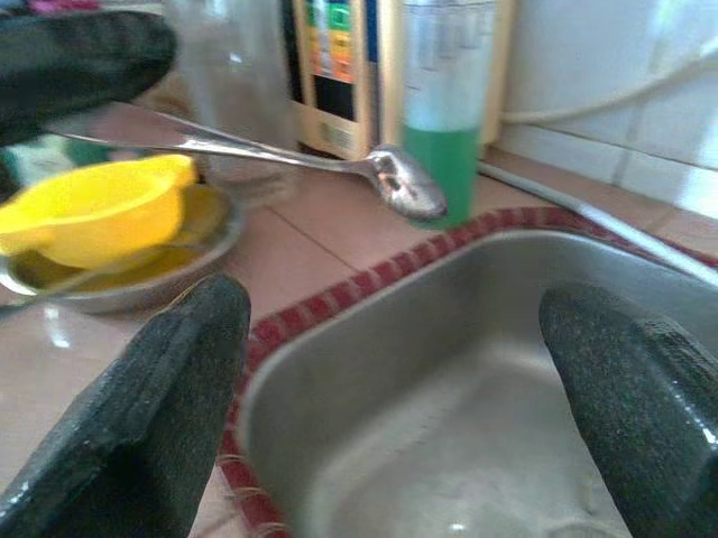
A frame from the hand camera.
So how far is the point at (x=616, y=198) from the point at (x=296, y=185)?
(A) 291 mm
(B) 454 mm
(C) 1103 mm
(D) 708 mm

A

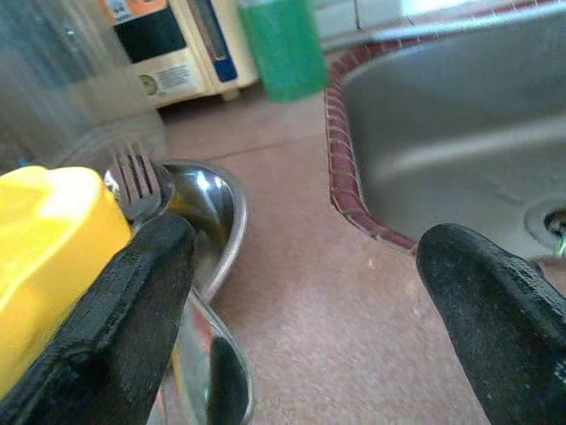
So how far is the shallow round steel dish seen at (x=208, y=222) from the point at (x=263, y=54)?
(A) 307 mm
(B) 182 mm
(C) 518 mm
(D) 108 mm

B

